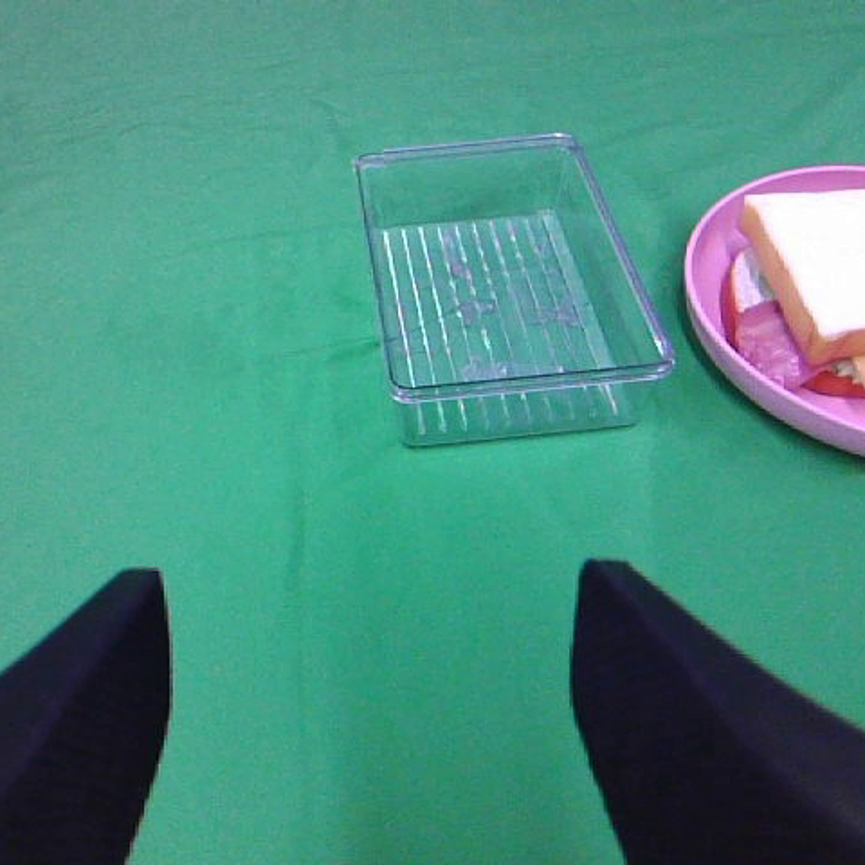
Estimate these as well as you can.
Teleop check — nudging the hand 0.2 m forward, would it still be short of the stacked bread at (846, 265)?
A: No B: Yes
B
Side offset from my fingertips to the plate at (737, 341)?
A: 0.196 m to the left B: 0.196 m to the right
B
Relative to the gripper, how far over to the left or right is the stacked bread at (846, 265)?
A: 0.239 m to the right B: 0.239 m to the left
A
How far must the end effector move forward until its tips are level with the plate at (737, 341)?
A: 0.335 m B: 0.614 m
A
